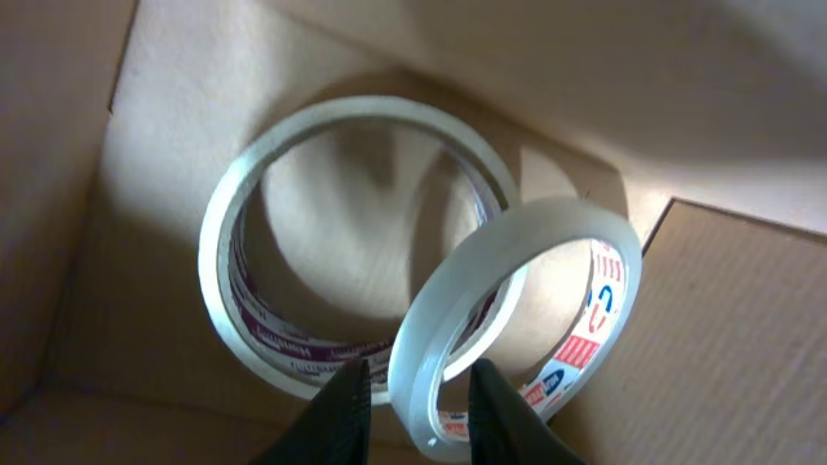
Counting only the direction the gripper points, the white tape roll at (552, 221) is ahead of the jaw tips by 2.7cm.
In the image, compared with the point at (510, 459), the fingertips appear higher.
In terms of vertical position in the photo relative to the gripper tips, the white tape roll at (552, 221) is further up.
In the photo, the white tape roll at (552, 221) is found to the right of the gripper.
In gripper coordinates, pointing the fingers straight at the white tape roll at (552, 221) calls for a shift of 3.5cm to the right and 2.8cm up.
